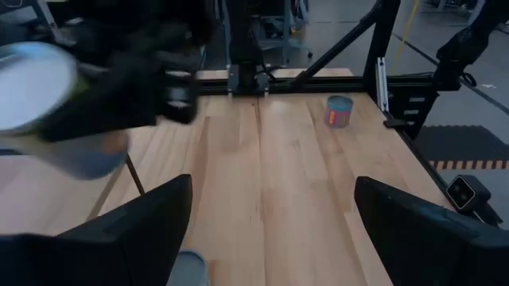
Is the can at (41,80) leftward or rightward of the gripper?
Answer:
left
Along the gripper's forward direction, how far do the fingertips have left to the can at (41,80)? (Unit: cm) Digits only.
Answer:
6.9
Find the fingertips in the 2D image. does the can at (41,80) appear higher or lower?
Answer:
higher
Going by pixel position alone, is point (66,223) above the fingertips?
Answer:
no
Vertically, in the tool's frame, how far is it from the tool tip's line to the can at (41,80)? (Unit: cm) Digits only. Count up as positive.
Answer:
3.9
